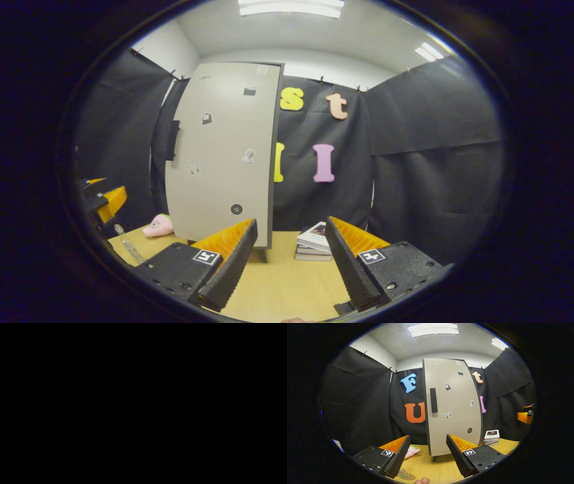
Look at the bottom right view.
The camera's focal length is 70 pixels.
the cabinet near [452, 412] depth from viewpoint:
38.5 cm
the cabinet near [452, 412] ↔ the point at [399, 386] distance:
94.7 cm
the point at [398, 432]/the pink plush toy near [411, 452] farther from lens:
the point at [398, 432]
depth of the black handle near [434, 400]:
37.7 cm
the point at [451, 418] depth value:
37.7 cm
